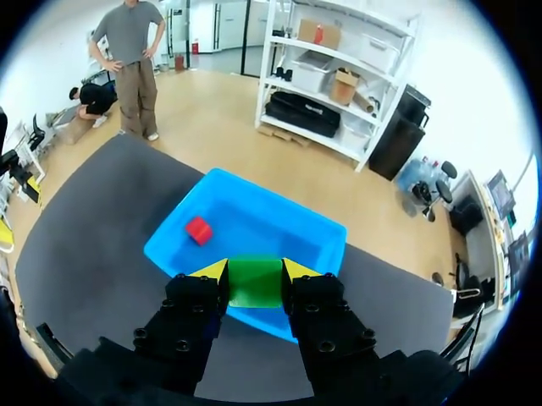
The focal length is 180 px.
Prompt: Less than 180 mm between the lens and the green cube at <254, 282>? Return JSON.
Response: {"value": true}

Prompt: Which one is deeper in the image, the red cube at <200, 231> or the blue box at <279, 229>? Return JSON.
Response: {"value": "blue box"}

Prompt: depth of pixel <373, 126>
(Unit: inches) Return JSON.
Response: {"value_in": 54.4}

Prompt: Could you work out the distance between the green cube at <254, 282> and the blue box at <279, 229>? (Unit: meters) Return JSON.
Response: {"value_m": 0.198}

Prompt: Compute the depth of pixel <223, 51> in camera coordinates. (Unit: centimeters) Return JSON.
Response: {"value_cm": 261.5}

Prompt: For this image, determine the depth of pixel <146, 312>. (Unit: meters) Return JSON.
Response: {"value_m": 0.188}

